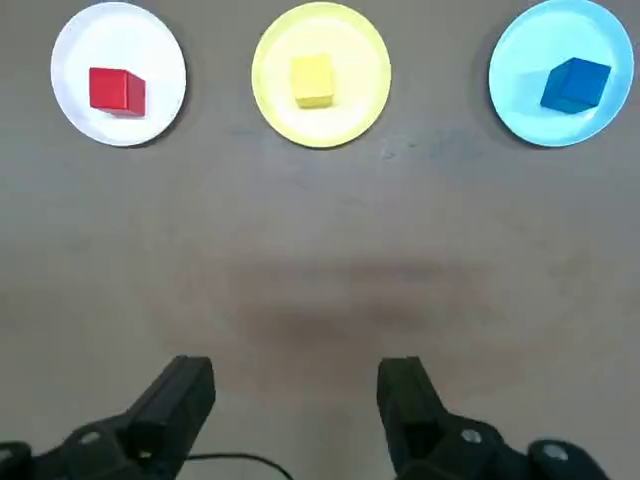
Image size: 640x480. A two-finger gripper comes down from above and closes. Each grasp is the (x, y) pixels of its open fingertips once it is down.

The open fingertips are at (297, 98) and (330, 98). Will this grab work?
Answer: No

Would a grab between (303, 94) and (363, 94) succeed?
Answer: No

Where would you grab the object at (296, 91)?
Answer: [[286, 87], [339, 81]]

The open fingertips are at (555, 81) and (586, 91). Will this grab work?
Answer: No

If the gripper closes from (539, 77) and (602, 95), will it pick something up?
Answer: Yes

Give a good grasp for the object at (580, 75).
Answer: [[539, 83], [597, 108]]

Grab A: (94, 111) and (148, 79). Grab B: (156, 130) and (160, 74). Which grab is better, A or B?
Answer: A

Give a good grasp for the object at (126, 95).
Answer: [[118, 127], [124, 62]]

